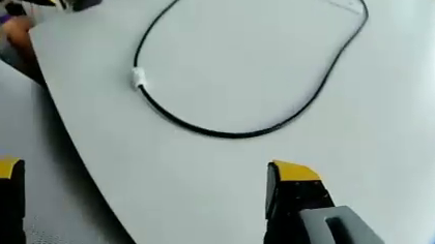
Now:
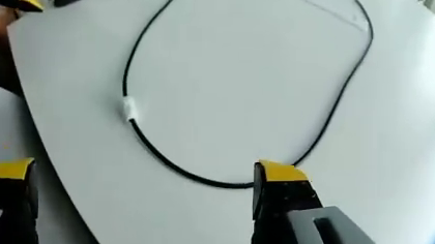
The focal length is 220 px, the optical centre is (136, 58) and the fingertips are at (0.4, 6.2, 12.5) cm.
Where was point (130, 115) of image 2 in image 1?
[139, 82]
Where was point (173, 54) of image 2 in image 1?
[179, 38]
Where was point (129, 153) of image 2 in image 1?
[138, 113]
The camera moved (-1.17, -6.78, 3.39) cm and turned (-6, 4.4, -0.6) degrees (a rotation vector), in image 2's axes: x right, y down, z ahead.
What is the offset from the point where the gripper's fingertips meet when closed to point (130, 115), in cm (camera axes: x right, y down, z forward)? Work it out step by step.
Match in image 1: (139, 82)
Lens distortion: small
With the camera's turn undone = (139, 82) rotated by (6, -4.4, 0.6) degrees = (122, 59)
Parallax in y = 59 - 115 = -56 px
Pixels from centre = 59 - 58 = 1 px
Depth = (focal length * move down - pixels from centre * move ahead) / parallax = (220 * (-6.78) - 1 * 3.39) / (-56) = (-1491.6 - 3.39) / (-56) = -1494.99 / (-56) = 26.7 cm
Right of the camera ≈ -0.8 cm
Down from the camera ≈ 7.1 cm
From the fingertips = (right, down, depth) - fingertips = (-0.8, 7.1, 26.7) - (0.4, 6.2, 12.5) = (-1.2, 0.9, 14.2) cm
Between the fingers? no
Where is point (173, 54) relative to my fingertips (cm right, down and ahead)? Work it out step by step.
Match in image 1: (179, 38)
Lens distortion: small
With the camera's turn undone = (179, 38) rotated by (6, -4.4, 0.6) degrees = (163, 15)
Parallax in y = 15 - 54 = -39 px
Pixels from centre = 15 - 58 = -43 px
Depth = (focal length * move down - pixels from centre * move ahead) / parallax = (220 * (-6.78) - (-43) * 3.39) / (-39) = (-1491.6 - (-145.77)) / (-39) = -1345.83 / (-39) = 34.5 cm
Right of the camera = (x - centre x) * depth / focal length = (173 - 136) * 34.5 / 220 = 5.8 cm
Down from the camera = (y - centre y) * depth / focal length = (54 - 58) * 34.5 / 220 = -0.6 cm
From the fingertips = (right, down, depth) - fingertips = (5.8, -0.6, 34.5) - (0.4, 6.2, 12.5) = (5.4, -6.8, 22.0) cm
Between the fingers? no
